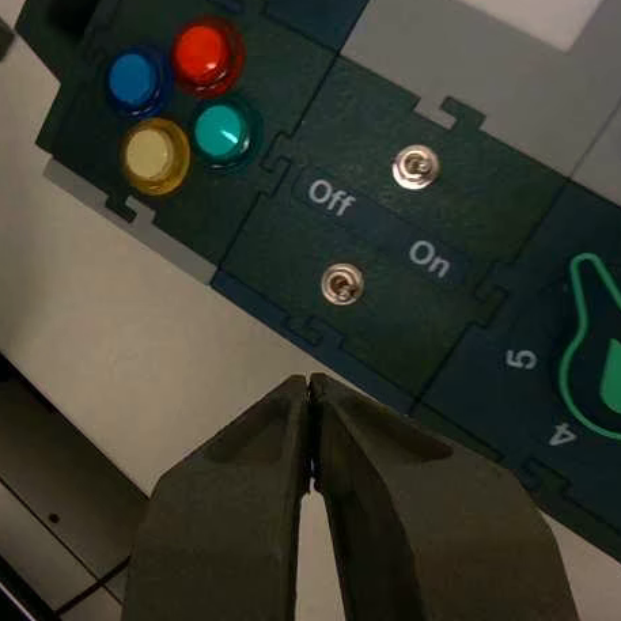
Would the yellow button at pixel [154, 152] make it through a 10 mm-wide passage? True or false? False.
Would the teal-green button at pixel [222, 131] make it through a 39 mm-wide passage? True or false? True.
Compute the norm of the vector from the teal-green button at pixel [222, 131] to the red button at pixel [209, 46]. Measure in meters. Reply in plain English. The teal-green button at pixel [222, 131] and the red button at pixel [209, 46] are 0.034 m apart.
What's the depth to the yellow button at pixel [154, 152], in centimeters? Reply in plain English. The range from the camera to the yellow button at pixel [154, 152] is 24.3 cm.
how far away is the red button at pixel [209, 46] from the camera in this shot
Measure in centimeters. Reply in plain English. From the viewpoint of this photo, the red button at pixel [209, 46] is 23.2 cm away.
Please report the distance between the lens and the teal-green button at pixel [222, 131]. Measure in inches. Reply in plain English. The teal-green button at pixel [222, 131] has a depth from the camera of 9.2 in.
